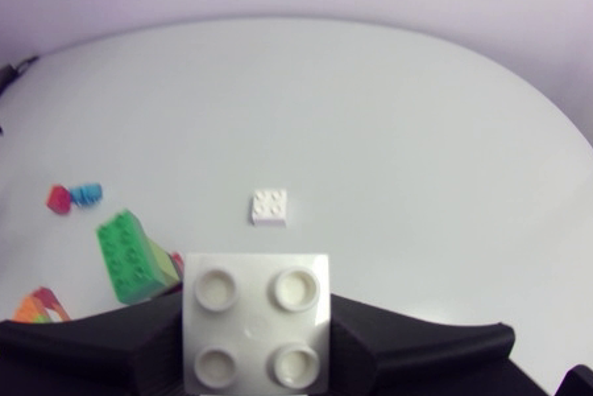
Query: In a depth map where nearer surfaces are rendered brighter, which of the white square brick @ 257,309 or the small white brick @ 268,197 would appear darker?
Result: the small white brick
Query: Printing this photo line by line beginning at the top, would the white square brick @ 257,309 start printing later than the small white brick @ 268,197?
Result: yes
